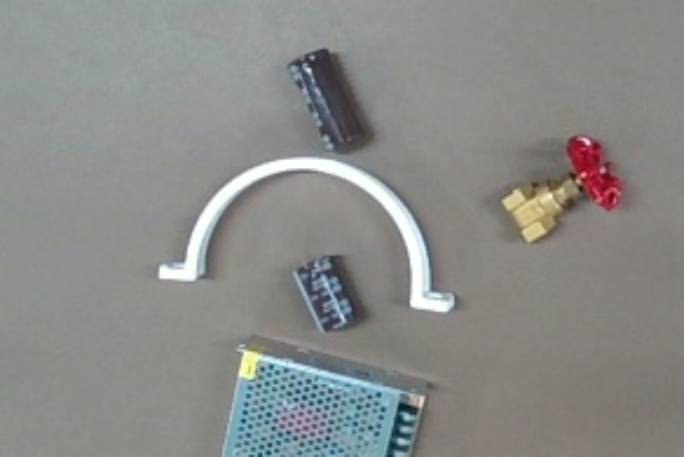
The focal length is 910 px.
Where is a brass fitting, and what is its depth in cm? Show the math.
Location: (535, 202)
Opposite edges: (515, 221), (576, 181)
Apparent span = √((576 − 515)² + (221 − 181)²) = 73 px
Physical span ≈ 4.7 cm
Depth = focal length × physical span / apparent span = 910 × 4.7 / 73 = 58.6 cm
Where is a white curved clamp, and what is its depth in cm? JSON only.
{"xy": [425, 301], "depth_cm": 60.7}
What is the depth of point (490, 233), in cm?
62.1
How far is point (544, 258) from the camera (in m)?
0.62
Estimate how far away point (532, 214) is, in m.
0.59
